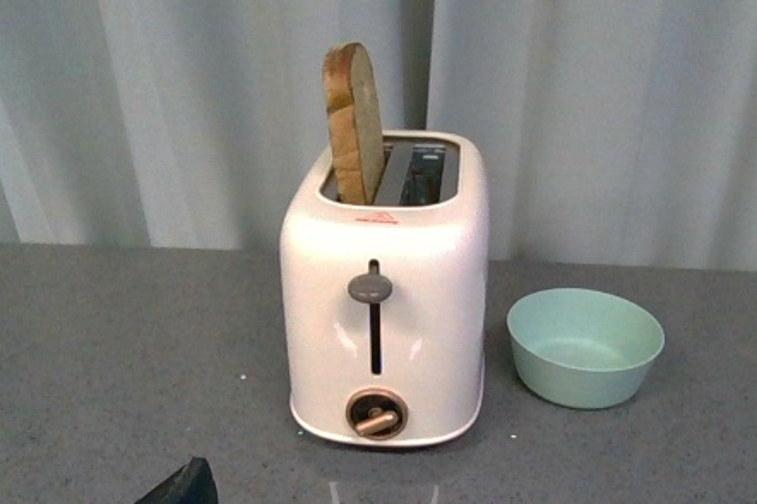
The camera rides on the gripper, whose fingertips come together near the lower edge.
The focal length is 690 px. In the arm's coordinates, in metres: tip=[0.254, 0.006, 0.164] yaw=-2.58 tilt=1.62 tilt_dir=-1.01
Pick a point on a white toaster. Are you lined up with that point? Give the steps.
White toaster: at (384, 309)
Where the gripper would land if lowered vertically: below the picture
Gap right in the picture ≈ -0.024 m
Gap up in the picture ≈ 0.280 m
Picture right, in the arm's axes = (cos(yaw), sin(yaw)) = (cos(-2.58), sin(-2.58)) = (-0.846, -0.533)
Picture up, in the arm's axes = (-sin(yaw), cos(yaw)) = (0.533, -0.846)
Move = gap right * picture right + gap up * picture up = -0.024 * (-0.846, -0.533) + 0.280 * (0.533, -0.846) = (0.170, -0.224) m
New position = tip + move = (0.254, 0.006) + (0.170, -0.224) = (0.424, -0.218) m
Distance to move = sqrt(0.170^2 + (-0.224)^2) = 0.281 m
Lined up (within 0.02 m)? 0.281 >= 0.02, so no
